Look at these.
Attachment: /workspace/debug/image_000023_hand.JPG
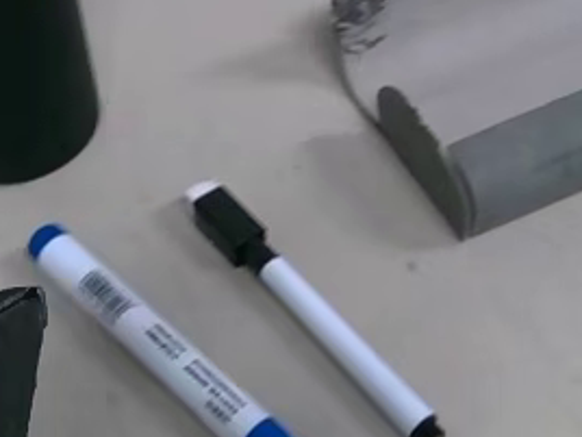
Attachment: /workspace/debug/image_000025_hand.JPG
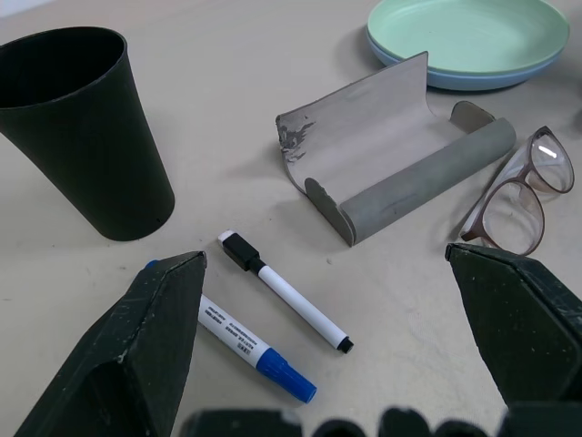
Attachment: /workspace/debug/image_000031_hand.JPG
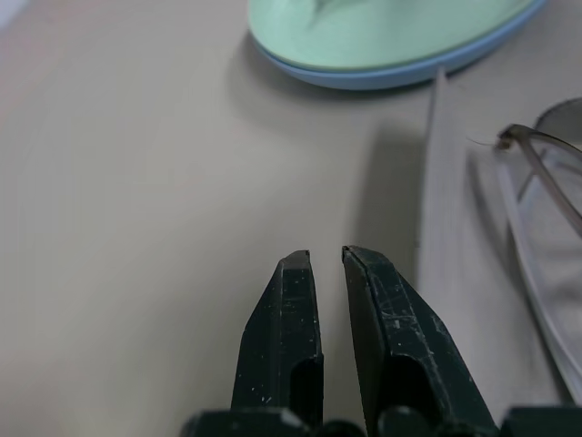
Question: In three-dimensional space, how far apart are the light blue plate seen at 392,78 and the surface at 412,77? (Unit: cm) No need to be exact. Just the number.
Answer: 1

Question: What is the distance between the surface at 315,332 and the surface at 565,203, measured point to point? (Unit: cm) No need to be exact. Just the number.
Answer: 13

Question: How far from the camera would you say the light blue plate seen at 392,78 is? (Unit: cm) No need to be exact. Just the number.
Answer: 19

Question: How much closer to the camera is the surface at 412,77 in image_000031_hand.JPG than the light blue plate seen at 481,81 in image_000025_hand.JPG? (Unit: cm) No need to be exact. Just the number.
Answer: 12

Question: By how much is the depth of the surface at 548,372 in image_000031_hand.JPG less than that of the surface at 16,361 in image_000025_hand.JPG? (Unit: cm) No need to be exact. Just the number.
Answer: 7

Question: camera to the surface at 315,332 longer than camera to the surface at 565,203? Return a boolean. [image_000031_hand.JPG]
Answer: False

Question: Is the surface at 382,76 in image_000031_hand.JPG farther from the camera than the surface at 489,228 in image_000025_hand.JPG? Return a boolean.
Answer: False

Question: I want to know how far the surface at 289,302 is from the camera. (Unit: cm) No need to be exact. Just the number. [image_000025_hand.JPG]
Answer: 20

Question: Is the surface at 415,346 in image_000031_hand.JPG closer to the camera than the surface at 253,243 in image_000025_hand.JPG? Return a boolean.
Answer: True

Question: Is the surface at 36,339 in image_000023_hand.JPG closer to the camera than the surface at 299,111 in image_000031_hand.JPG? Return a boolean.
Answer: True

